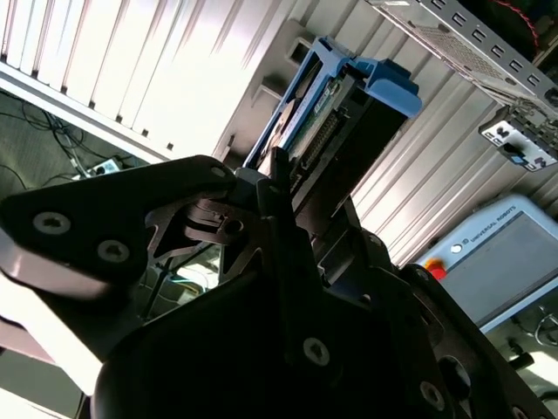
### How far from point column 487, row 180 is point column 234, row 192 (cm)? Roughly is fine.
53 centimetres.

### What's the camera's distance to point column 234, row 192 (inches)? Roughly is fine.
4 inches.

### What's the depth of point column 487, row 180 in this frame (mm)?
521 millimetres.

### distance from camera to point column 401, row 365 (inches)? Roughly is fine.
3 inches.

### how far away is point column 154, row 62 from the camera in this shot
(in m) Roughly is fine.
0.45 metres.

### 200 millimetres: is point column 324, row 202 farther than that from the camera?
No.

